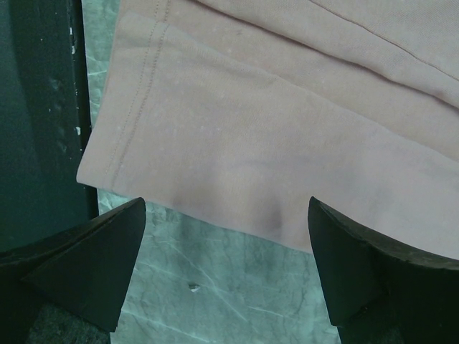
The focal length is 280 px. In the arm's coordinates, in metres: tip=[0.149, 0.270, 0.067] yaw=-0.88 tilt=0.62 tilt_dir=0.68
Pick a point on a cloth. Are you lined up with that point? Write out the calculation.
Cloth: at (244, 109)
Spot straight below the gripper: (228, 176)
Offset right in the picture ≈ 0.012 m
Offset up in the picture ≈ 0.047 m
Picture right, in the arm's axes = (cos(yaw), sin(yaw)) = (cos(-0.88), sin(-0.88)) = (0.637, -0.771)
Picture up, in the arm's axes = (-sin(yaw), cos(yaw)) = (0.771, 0.637)
Move = offset right × picture right + offset up × picture up = 0.012 × (0.637, -0.771) + 0.047 × (0.771, 0.637) = (0.044, 0.021) m
Target = tip + move = (0.149, 0.270) + (0.044, 0.021) = (0.193, 0.291) m
Distance to move = √(0.044² + 0.021²) = 0.049 m
Lined up (within 0.02 m)? 0.049 ≥ 0.02, so no
